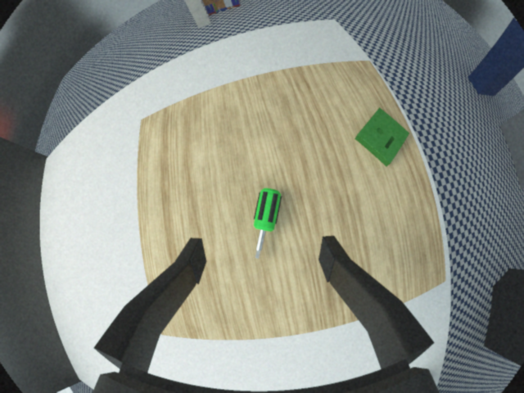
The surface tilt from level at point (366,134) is 1°.
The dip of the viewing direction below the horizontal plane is 76°.
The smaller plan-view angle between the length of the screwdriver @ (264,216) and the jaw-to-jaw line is 77°.
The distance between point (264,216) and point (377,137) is 17.8 cm.
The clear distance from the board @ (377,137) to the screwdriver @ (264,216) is 12.8 cm.
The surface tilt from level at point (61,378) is 90°.
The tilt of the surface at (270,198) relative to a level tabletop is 8°.
